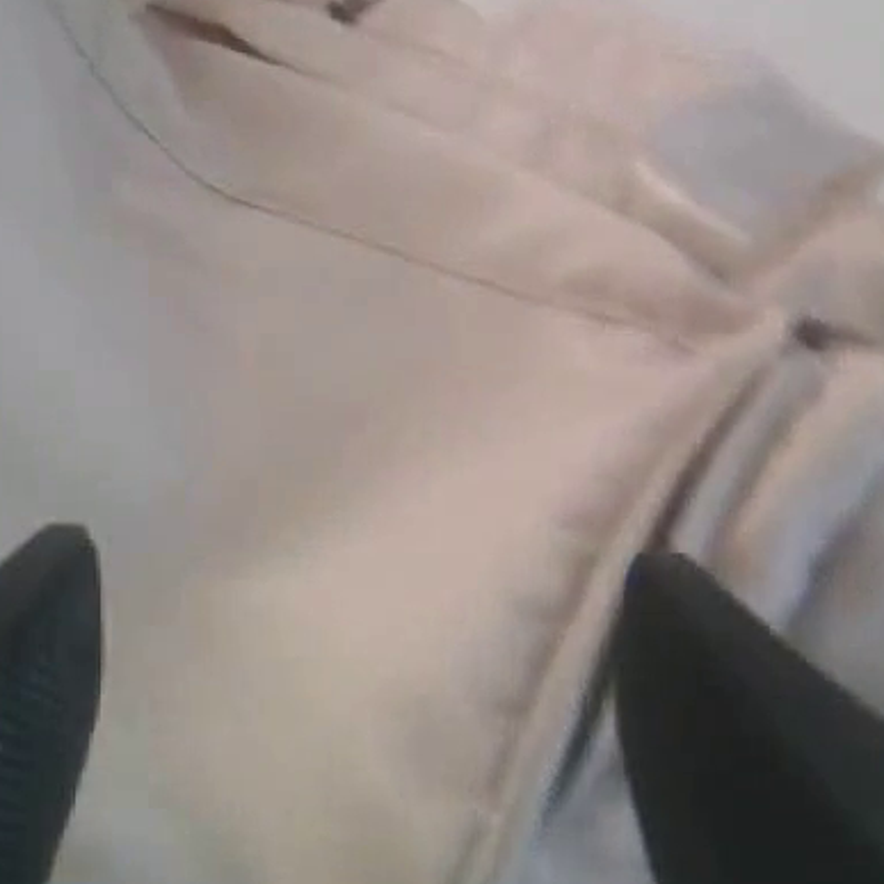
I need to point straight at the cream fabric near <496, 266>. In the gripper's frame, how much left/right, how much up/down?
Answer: The alignment correction needed for the cream fabric near <496, 266> in the gripper's frame is 0.045 metres to the right and 0.035 metres down.
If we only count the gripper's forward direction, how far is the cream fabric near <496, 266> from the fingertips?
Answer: The cream fabric near <496, 266>: 0.235 metres.
